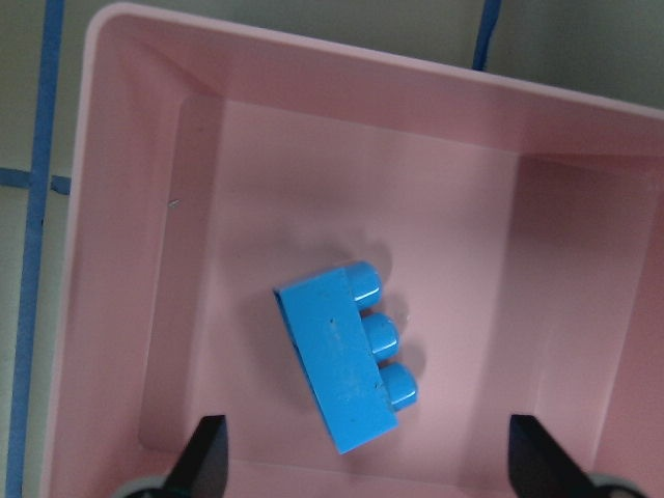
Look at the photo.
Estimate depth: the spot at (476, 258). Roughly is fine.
~0.30 m
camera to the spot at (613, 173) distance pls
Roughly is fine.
~0.30 m
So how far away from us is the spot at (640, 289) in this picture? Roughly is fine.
~0.31 m
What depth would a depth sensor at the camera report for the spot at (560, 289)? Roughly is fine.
~0.31 m
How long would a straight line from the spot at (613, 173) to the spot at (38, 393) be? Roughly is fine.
~0.38 m
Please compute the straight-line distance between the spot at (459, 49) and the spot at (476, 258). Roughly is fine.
~0.13 m
